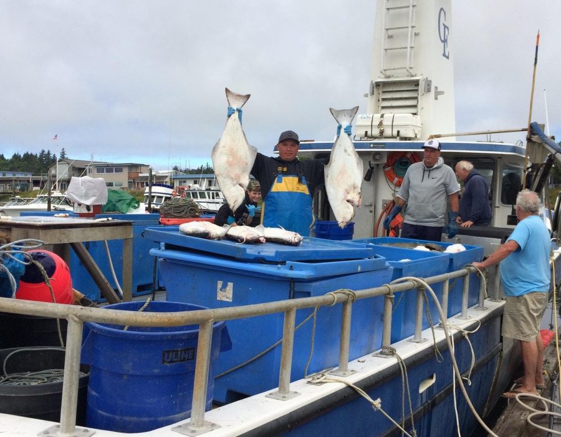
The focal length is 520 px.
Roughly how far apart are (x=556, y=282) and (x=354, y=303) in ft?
27.7

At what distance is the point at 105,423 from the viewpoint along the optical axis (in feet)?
6.97

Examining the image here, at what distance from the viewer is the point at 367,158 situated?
25.8ft

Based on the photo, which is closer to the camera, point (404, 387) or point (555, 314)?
point (404, 387)

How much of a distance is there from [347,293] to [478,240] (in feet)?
12.4

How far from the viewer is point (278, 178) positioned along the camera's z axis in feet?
14.0

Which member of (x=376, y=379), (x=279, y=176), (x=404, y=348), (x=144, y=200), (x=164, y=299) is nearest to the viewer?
(x=376, y=379)

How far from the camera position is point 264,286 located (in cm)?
280

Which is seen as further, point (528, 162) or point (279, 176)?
point (528, 162)

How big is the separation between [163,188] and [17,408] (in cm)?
2666

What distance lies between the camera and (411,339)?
3.66 meters

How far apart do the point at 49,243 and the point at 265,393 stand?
2.23 m

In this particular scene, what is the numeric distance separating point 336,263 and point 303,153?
5.29m

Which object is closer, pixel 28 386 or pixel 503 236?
pixel 28 386

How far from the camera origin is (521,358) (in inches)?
260

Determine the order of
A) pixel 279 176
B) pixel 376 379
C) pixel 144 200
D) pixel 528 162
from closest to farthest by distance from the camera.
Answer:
pixel 376 379
pixel 279 176
pixel 528 162
pixel 144 200

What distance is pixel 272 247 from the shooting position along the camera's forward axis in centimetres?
306

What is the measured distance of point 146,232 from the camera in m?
3.19

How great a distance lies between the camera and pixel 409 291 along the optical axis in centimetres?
370

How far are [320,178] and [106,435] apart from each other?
2.88 metres

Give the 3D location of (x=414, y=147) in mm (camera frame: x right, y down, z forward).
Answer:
(1846, -981, 7133)

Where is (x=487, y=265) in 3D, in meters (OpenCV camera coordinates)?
(1.80, 0.40, 4.51)

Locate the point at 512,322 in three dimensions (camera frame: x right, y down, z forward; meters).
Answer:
(2.12, 0.95, 4.75)
